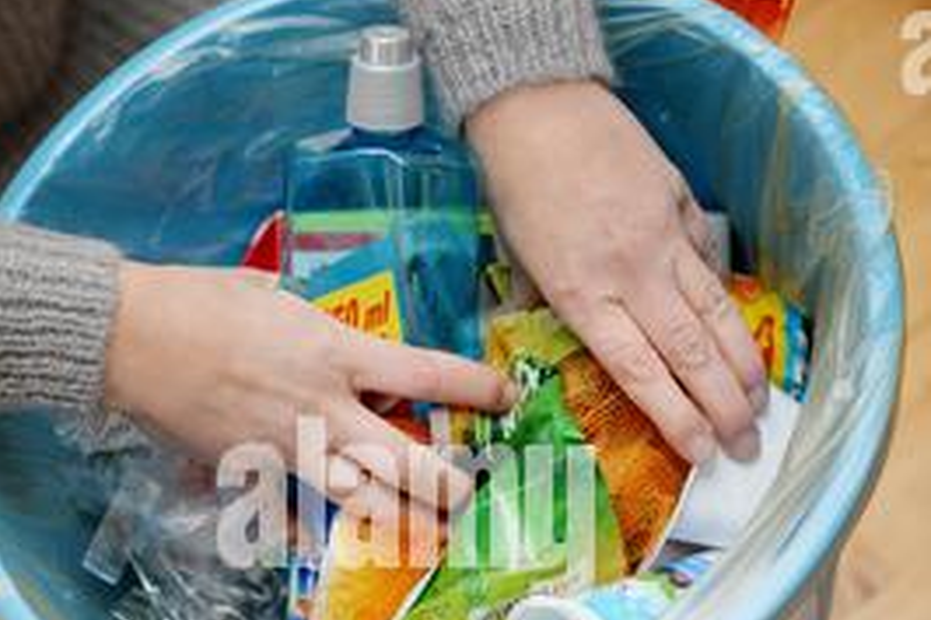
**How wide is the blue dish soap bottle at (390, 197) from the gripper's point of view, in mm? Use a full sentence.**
The estimated width of the blue dish soap bottle at (390, 197) is 90 millimetres.

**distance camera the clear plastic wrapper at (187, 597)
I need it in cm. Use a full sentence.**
In this image, the depth of the clear plastic wrapper at (187, 597) is roughly 148.8 centimetres.

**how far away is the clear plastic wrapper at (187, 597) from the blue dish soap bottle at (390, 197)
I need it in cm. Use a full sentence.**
As the crow flies, the blue dish soap bottle at (390, 197) to the clear plastic wrapper at (187, 597) is 20.9 centimetres.

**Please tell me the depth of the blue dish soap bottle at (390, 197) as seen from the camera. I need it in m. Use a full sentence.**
The blue dish soap bottle at (390, 197) lies at roughly 1.499 metres from the camera.

